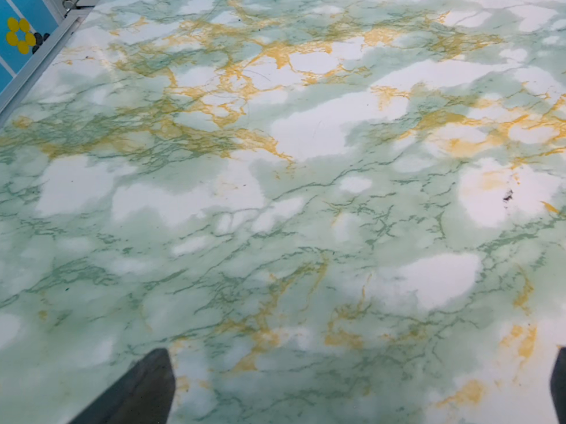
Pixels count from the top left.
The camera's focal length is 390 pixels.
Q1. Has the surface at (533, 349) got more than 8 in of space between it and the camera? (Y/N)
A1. N

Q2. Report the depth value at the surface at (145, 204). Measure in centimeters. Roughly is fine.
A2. Depth: 24 cm.

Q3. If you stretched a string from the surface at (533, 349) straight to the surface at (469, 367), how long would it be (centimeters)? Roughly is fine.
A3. It's about 3 cm.

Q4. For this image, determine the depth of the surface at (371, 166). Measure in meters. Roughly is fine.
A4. The surface at (371, 166) sits about 0.22 m away.

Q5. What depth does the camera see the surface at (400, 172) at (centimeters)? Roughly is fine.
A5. Around 22 cm.

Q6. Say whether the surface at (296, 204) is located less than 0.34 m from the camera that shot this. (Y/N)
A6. Y

